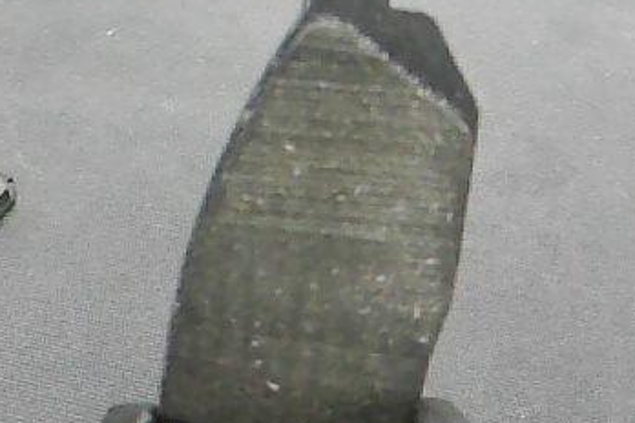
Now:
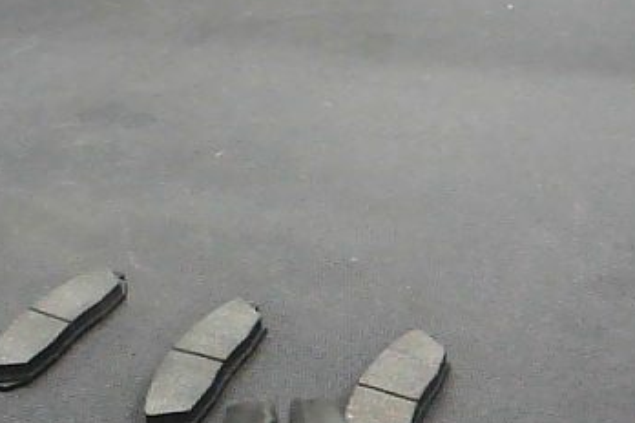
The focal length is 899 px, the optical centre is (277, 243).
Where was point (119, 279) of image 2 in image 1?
[7, 183]
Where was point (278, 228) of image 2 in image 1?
[174, 120]
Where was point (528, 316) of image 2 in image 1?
hidden
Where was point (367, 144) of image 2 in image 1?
[267, 21]
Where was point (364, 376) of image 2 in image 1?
hidden
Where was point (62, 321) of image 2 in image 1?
out of view
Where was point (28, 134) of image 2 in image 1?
out of view
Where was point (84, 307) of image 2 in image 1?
out of view
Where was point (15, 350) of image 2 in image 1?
out of view
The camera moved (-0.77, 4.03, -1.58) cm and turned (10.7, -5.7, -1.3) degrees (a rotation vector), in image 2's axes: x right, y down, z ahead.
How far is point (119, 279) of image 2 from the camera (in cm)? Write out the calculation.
Same point in image 1: (7, 183)
Lens distortion: small
Without the rotation = (7, 183) rotated by (-10.7, 5.7, 1.3) degrees = (101, 346)
Disparity in y = 346 - 279 = 67 px
Pixels from centre = 346 - 243 = 103 px
Depth = (focal length · move down - pixels from centre · move ahead) / disparity = (899 · 4.03 - 103 · (-1.58)) / 67 = (3622.97 - (-162.74)) / 67 = 3785.71 / 67 = 56.5 cm
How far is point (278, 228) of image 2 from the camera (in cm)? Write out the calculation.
Same point in image 1: (174, 120)
Lens distortion: small
Without the rotation = (174, 120) rotated by (-10.7, 5.7, 1.3) degrees = (265, 288)
Disparity in y = 288 - 228 = 60 px
Pixels from centre = 288 - 243 = 45 px
Depth = (focal length · move down - pixels from centre · move ahead) / disparity = (899 · 4.03 - 45 · (-1.58)) / 60 = (3622.97 - (-71.1)) / 60 = 3694.07 / 60 = 61.6 cm
